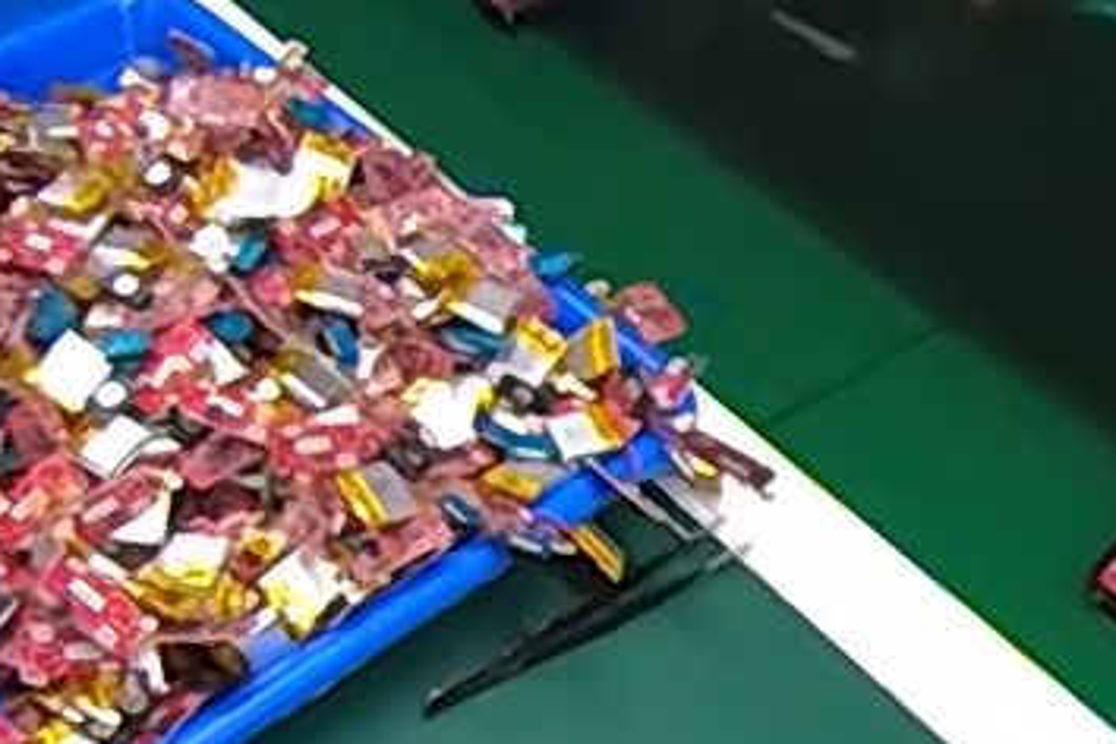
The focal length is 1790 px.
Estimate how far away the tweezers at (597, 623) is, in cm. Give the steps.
Opposite edges: (422, 716), (726, 542)
Real size across the view ≈ 10.7 cm
Apparent size = √((726 - 422)² + (716 - 542)²) = 350 px
Depth = focal length × real size / apparent size = 1790 × 10.7 / 350 = 54.7 cm
